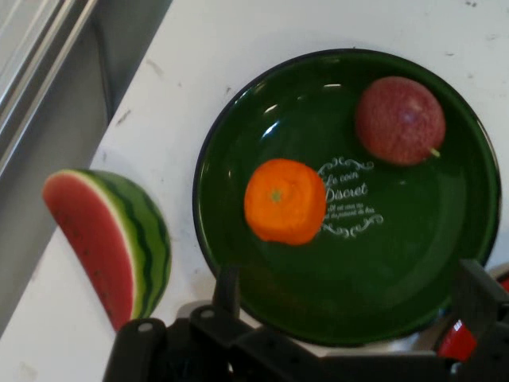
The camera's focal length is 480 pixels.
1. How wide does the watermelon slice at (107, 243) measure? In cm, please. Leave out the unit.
7.6
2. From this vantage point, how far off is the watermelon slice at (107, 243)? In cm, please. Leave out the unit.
36.7
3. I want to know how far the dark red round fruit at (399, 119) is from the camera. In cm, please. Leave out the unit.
33.6
